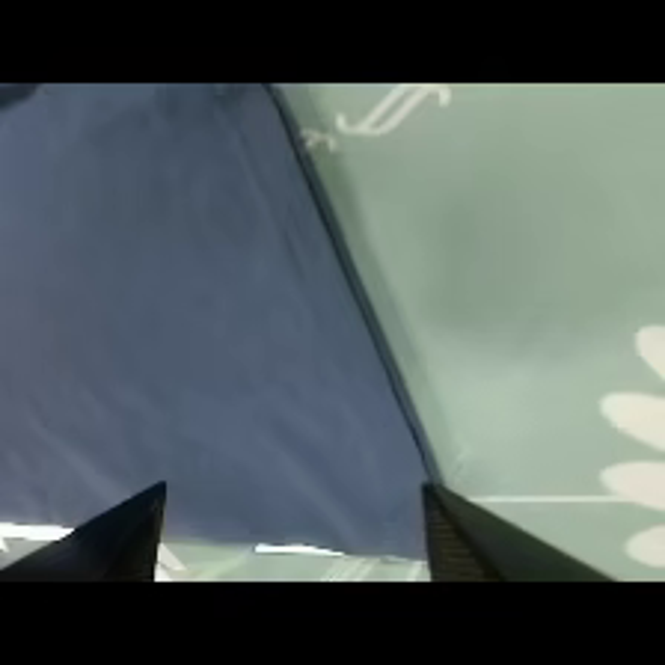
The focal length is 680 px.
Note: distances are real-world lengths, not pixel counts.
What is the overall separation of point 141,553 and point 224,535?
15.1 centimetres

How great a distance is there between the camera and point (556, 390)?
19.0 cm

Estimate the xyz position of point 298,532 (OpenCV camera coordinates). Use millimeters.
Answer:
(4, 69, 285)

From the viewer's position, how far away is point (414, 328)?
208 millimetres

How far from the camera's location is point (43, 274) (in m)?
0.306

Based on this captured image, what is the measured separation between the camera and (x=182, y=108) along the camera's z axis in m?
0.221

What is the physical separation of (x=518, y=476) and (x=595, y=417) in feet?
0.110

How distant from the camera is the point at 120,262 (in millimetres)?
272

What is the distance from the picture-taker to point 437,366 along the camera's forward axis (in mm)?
210

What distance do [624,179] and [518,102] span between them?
0.101 feet

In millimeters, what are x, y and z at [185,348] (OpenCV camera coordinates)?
(-41, -8, 273)

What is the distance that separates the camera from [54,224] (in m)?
0.285

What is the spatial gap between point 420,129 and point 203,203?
8.4 centimetres

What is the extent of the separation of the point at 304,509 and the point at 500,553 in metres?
0.137

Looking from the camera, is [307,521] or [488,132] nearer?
[488,132]

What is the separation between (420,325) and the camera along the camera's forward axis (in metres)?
0.206

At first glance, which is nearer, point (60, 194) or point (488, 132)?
point (488, 132)

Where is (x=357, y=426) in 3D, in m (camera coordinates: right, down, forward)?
(0.024, 0.020, 0.239)

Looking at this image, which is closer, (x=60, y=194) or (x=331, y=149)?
(x=331, y=149)

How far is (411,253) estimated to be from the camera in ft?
0.654

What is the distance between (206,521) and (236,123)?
0.185m
